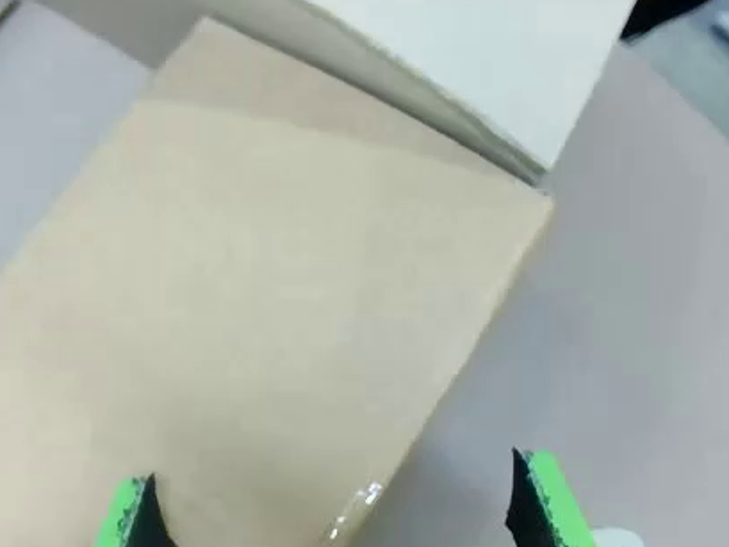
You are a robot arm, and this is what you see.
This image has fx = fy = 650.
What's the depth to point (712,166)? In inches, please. 12.4 in
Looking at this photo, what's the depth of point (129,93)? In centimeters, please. 25.4 cm
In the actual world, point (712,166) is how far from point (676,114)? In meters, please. 0.033 m
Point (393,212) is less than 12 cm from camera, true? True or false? false
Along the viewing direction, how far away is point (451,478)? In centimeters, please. 25.5 cm
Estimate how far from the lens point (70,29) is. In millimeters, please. 256 mm
